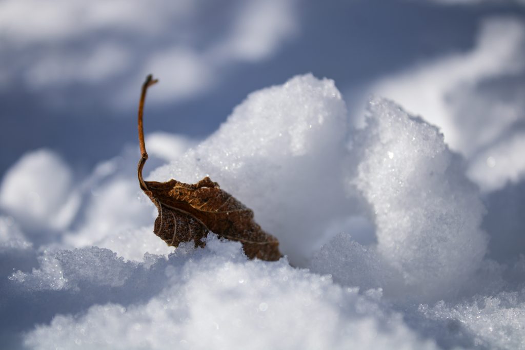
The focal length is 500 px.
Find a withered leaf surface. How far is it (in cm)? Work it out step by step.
Position in the image: (202, 210)
Endpoints: (139, 161), (277, 259)
Apparent span = √((277 - 139)² + (259 - 161)²) = 169 px
True span ≈ 5.7 cm
Distance from the camera = focal length × true span / apparent span = 500 × 5.7 / 169 = 16.9 cm
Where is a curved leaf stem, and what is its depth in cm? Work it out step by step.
Position in the image: (140, 129)
Endpoints: (140, 187), (148, 75)
Apparent span = √((148 - 140)² + (187 - 75)²) = 112 px
True span ≈ 3.3 cm
Distance from the camera = focal length × true span / apparent span = 500 × 3.3 / 112 = 14.7 cm
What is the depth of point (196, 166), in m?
0.194
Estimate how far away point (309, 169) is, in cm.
21.8
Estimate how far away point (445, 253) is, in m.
0.184
